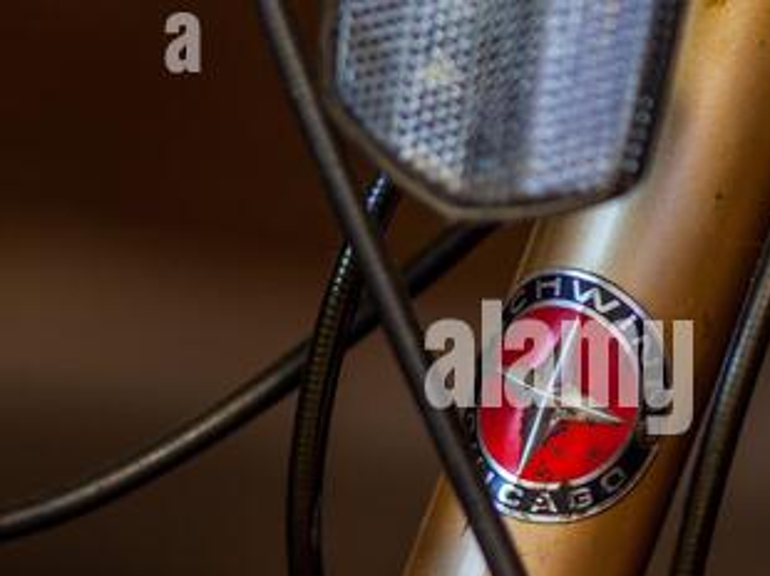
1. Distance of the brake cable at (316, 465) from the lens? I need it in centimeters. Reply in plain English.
The brake cable at (316, 465) lies at roughly 41.7 centimetres from the camera.
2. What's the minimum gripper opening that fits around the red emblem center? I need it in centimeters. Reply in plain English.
The red emblem center is approximately 2.9 centimetres in width.
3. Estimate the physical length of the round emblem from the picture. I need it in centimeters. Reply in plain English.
The longest visible dimension of the round emblem is 4.0 centimetres.
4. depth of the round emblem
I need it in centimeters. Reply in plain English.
In this image, the depth of the round emblem is roughly 37.5 centimetres.
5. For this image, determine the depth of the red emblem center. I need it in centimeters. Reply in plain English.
In camera coordinates, the red emblem center has a depth of 37.5 centimetres.
